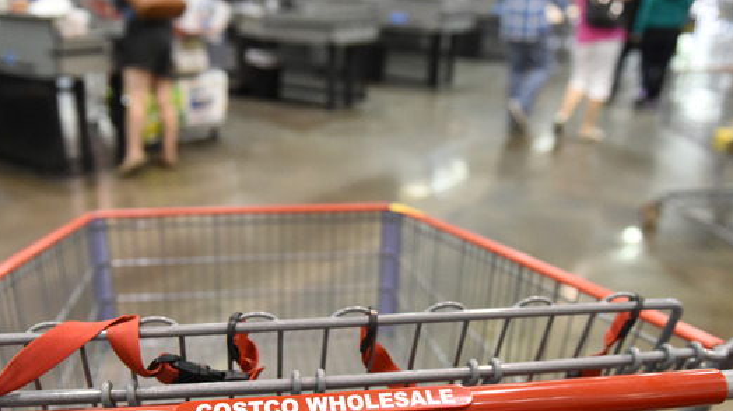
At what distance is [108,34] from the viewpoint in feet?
16.3

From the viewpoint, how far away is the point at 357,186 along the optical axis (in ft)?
16.0

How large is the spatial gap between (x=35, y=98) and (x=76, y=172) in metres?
0.65

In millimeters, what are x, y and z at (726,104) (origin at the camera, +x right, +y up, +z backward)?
(2464, 692, -4390)

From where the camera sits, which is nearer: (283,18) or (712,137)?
(712,137)

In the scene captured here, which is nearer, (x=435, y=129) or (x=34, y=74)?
(x=34, y=74)

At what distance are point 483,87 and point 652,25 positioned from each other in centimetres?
234

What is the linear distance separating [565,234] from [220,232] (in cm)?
224

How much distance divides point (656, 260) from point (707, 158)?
9.49ft

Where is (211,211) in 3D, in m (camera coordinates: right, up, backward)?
(-0.51, -0.02, -2.00)

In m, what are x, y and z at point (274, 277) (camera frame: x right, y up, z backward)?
(-0.49, -0.38, -3.22)

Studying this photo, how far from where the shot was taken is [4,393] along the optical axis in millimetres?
855

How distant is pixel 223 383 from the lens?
0.90 m

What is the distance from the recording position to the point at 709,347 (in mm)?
1196

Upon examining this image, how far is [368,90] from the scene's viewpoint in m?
8.79

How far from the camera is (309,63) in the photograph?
304 inches

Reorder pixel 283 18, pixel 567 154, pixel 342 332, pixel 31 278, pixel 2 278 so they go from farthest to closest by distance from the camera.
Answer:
pixel 283 18 > pixel 567 154 > pixel 342 332 > pixel 31 278 > pixel 2 278

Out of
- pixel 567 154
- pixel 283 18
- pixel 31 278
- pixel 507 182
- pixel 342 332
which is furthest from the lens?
pixel 283 18

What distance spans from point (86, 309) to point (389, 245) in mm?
1126

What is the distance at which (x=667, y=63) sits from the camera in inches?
312

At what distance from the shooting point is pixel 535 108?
790 cm

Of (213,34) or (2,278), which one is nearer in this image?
(2,278)

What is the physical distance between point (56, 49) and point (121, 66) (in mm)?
703
